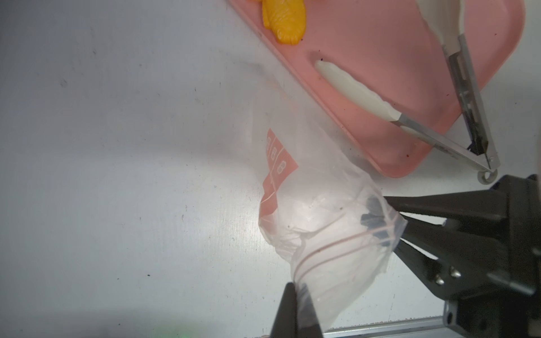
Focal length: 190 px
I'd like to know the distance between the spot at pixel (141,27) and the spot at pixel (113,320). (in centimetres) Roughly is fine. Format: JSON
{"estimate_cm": 27}

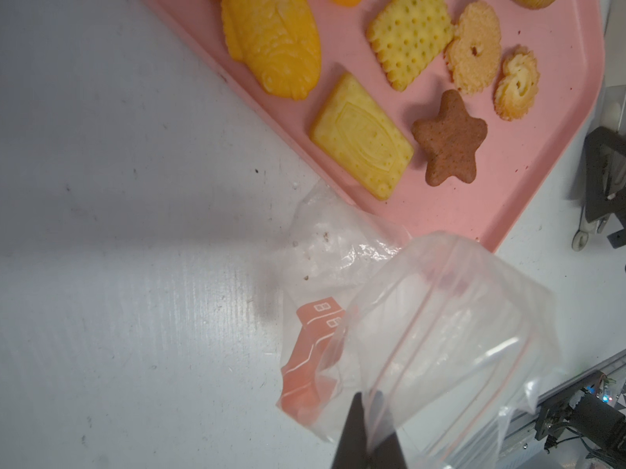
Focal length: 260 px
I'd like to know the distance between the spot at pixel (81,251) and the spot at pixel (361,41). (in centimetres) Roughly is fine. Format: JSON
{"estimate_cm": 16}

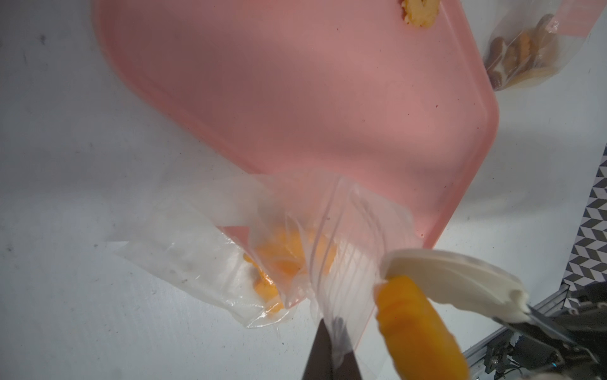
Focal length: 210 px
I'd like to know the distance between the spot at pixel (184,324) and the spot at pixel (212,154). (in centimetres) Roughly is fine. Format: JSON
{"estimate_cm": 12}

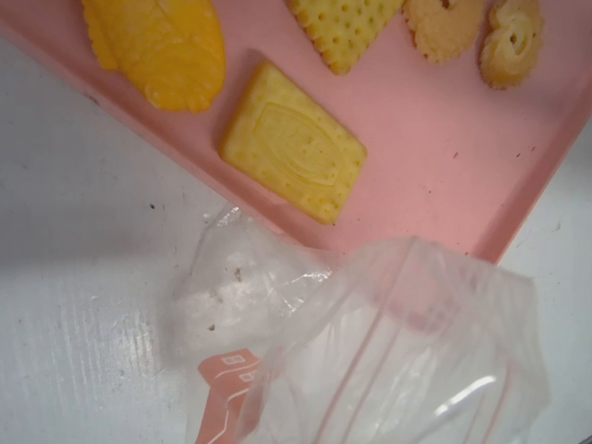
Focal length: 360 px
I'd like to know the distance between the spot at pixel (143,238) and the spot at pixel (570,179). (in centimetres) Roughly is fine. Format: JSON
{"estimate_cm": 27}

